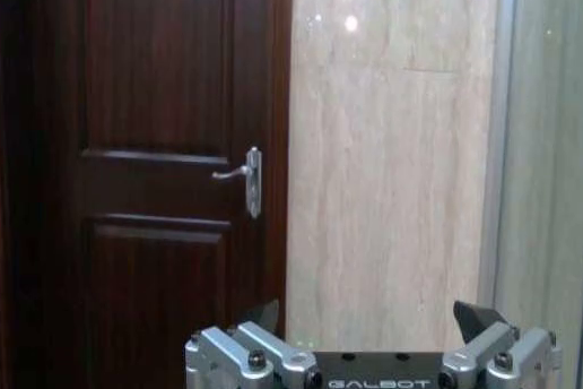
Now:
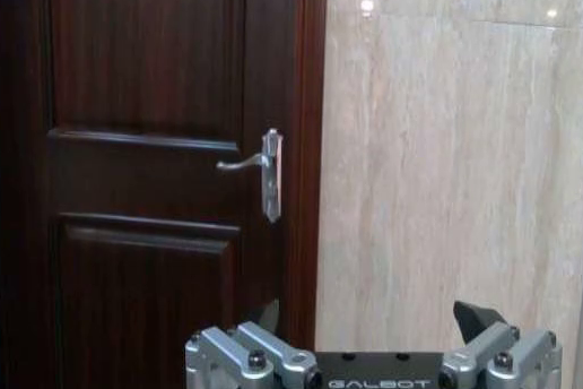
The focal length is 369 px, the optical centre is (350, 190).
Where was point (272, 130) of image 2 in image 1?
[254, 148]
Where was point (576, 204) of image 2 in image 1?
[472, 198]
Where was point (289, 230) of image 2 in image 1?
[267, 223]
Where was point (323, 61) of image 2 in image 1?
[288, 99]
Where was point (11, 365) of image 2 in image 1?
[51, 335]
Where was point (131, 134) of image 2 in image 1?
[146, 152]
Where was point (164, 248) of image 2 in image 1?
[171, 239]
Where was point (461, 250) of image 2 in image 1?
[391, 234]
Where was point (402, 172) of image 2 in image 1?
[347, 178]
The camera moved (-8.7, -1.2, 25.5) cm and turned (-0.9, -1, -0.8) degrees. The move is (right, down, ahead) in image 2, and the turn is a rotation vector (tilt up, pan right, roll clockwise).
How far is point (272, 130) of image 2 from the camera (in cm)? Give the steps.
Match in image 1: (254, 148)
Lens distortion: small, but non-square pixels can throw off triangulation
Estimated depth ≈ 76.9 cm
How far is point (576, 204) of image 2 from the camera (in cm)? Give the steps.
Match in image 1: (472, 198)
Lens distortion: small
Corrected for the turn = (472, 198) rotated by (0.9, 1, 0.8) degrees = (479, 194)
Disparity in x = 479 - 576 = -97 px
Pixels from centre = 479 - 350 = 129 px
Depth = (focal length × move right - pixels from centre × move ahead) / disparity = (369 × (-8.7) - 129 × 25.5) / (-97) = (-3210.3 - 3289.5) / (-97) = -6499.8 / (-97) = 67.0 cm
